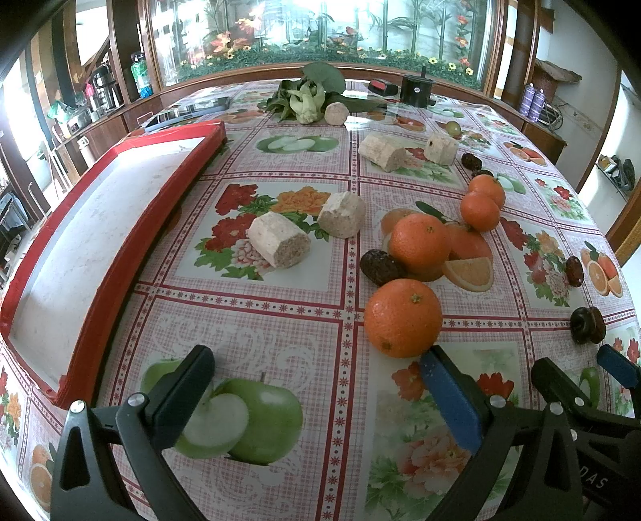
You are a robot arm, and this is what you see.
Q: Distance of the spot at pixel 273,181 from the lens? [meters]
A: 0.192 m
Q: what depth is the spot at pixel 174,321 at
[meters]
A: 0.121 m
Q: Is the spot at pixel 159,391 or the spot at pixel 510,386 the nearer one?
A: the spot at pixel 159,391
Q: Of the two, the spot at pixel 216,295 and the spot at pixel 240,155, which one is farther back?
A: the spot at pixel 240,155
